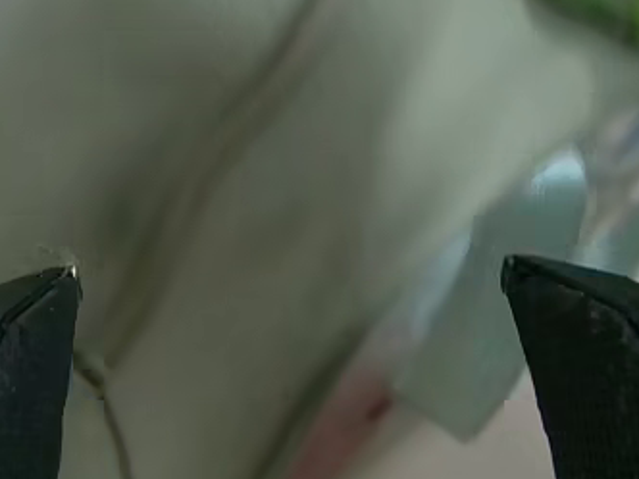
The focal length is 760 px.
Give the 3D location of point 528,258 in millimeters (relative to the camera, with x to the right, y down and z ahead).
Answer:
(29, 3, 112)

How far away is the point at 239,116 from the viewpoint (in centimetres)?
11.4

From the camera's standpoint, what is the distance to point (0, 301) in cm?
8.2

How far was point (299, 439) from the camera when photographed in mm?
124

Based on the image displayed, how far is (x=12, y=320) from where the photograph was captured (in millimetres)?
76

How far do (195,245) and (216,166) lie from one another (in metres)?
0.013

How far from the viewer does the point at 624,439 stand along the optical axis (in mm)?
78

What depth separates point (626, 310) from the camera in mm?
82

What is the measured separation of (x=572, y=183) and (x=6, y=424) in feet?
0.327

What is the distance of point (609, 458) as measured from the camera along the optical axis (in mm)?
81

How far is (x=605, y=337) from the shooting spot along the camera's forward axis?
3.27 inches

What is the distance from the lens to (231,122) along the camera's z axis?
114 mm

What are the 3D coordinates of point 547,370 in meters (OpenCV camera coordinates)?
(0.028, 0.016, 0.098)

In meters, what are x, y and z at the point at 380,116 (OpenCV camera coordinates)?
(0.009, -0.018, 0.112)
